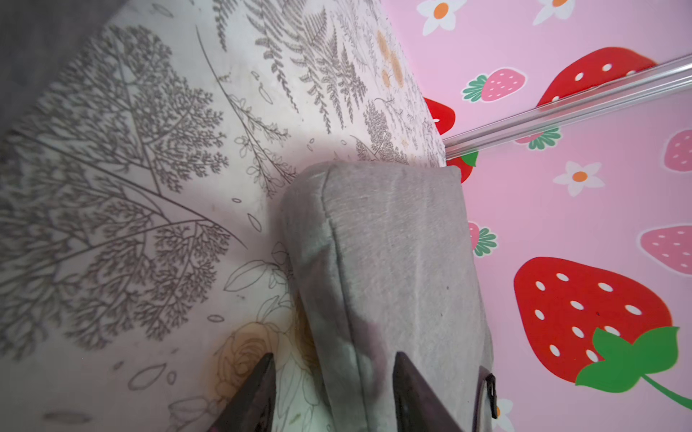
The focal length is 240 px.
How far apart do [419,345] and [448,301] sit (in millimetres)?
78

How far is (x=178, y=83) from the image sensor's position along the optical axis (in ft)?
0.277

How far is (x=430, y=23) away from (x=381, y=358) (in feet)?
1.368

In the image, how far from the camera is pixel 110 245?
0.064 meters

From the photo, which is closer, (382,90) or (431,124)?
(382,90)

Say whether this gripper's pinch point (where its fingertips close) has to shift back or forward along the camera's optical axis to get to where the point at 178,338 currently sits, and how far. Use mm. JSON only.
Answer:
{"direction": "back", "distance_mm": 21}

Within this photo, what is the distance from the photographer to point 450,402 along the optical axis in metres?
0.195

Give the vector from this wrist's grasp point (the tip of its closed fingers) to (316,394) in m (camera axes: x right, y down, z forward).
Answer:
(-0.010, 0.027, 0.021)

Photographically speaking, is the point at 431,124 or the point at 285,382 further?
the point at 431,124

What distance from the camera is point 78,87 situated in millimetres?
63

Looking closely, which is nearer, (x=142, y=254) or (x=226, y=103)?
(x=142, y=254)

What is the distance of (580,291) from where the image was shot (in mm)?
378

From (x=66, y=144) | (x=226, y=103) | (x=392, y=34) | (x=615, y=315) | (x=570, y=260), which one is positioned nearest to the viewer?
(x=66, y=144)

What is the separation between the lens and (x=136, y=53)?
0.075 metres

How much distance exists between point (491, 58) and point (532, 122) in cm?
16.6

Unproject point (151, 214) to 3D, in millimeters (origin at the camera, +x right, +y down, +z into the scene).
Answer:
(-56, -3, 73)

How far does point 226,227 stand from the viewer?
9.1 cm

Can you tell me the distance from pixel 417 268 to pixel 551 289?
1.282ft

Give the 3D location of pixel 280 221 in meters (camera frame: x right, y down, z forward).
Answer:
(-0.027, -0.001, 0.114)

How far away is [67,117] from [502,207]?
1.882 ft

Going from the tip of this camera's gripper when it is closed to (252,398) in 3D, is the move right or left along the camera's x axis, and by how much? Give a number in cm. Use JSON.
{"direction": "left", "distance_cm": 2.5}

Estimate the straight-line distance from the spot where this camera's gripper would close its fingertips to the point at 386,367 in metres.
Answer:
0.027

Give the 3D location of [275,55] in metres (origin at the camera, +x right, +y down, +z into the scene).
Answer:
(-0.033, -0.083, 0.127)

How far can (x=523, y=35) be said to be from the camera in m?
0.353

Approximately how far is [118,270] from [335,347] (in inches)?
3.01

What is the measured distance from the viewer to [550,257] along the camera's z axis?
16.17 inches

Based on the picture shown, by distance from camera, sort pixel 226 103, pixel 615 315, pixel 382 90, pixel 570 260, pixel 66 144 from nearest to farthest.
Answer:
pixel 66 144 → pixel 226 103 → pixel 382 90 → pixel 615 315 → pixel 570 260
